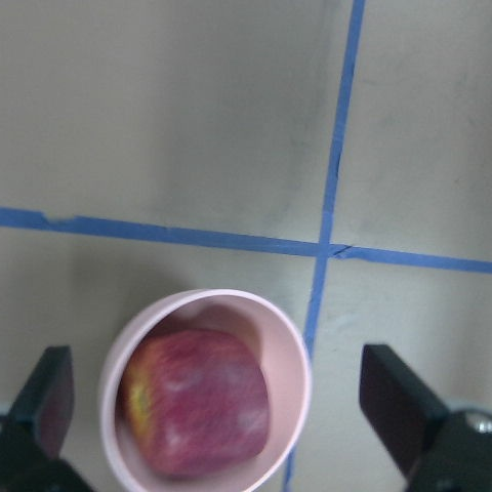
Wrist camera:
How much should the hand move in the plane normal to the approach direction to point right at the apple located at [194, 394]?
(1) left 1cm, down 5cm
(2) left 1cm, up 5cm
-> 1
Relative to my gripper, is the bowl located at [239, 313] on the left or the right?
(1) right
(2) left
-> 1
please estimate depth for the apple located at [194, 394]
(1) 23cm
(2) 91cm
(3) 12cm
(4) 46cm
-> 1
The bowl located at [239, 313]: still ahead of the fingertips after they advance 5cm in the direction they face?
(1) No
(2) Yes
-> 2
